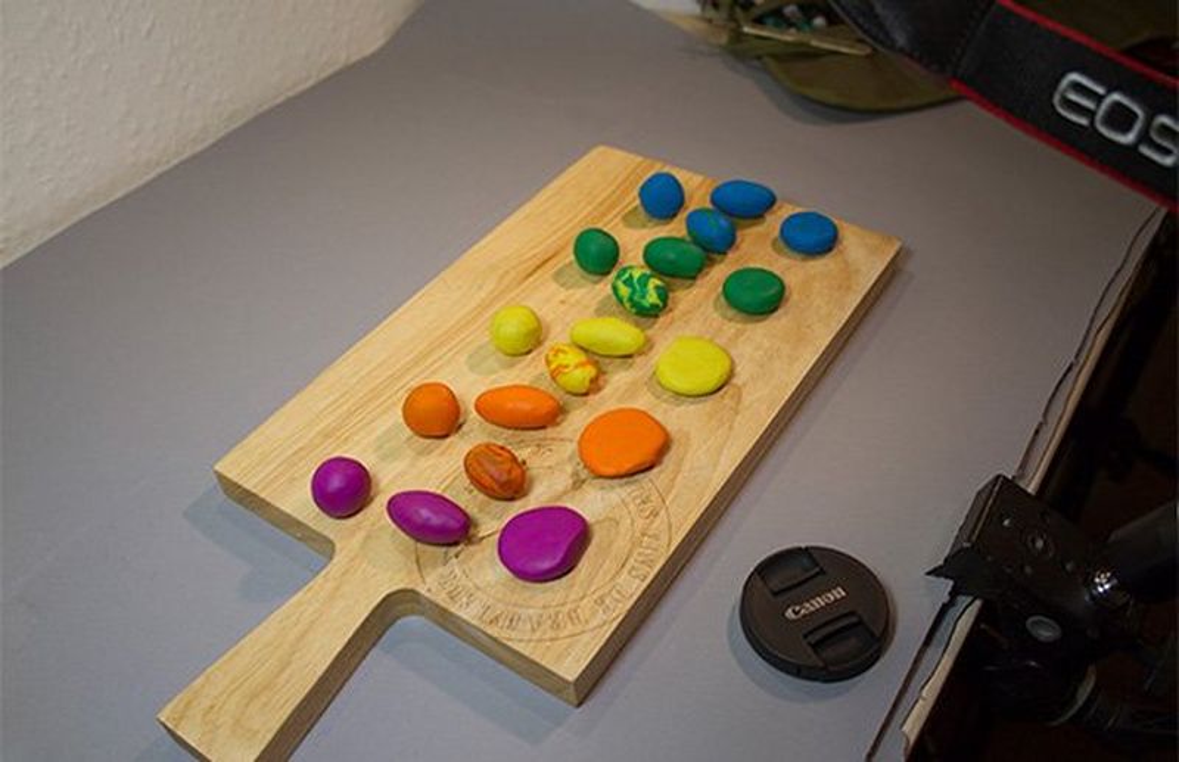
Prompt: What distance is the wooden cutting board from the camera at (inches)? Round it. Tell me briefly.
Response: I'd say 31 in.

Prompt: please estimate depth for the flattened orange clay disc located at column 622, row 442
(in inches) Round it. Tell me briefly.
Response: 29 in from the camera.

Prompt: Need to know if the surface at column 1017, row 301 is further from the camera than the black lens cap. True or false?
Response: true

